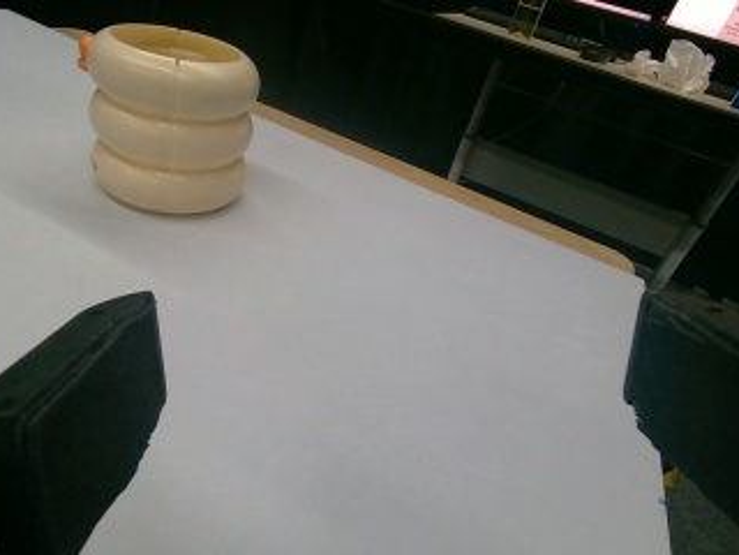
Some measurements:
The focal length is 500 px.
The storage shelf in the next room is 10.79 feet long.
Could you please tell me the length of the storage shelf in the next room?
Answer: 10.79 feet
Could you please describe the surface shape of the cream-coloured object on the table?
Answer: Its side is ribbed with rounded, bulging bands.
What distance is the spot at (345, 193) from the camera at?
Answer: About 430 mm.
In the actual world, the spot at (172, 119) is how far from the spot at (342, 523)?
Answer: About 236 mm.
Which one's nearer, the spot at (511, 31) or the spot at (172, 119)?
Answer: The spot at (172, 119).
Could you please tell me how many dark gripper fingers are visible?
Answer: There are two dark gripper fingers visible.
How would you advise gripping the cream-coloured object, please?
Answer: Gently, around its sides.
